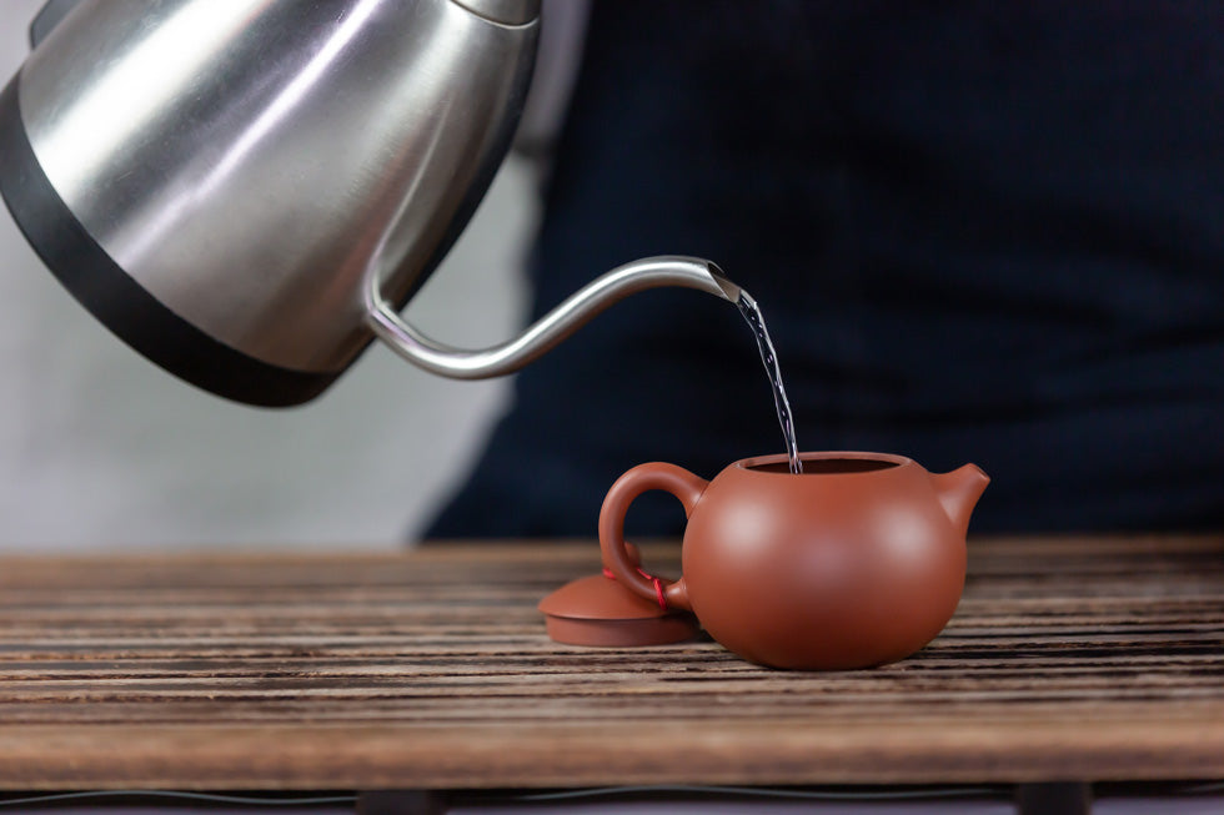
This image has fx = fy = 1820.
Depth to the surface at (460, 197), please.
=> 591 mm
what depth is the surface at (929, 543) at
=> 521 mm
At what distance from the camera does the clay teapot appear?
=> 513 mm
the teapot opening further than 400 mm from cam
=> Yes
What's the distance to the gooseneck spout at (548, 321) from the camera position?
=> 562 mm
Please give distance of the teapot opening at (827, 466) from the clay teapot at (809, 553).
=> 65 mm
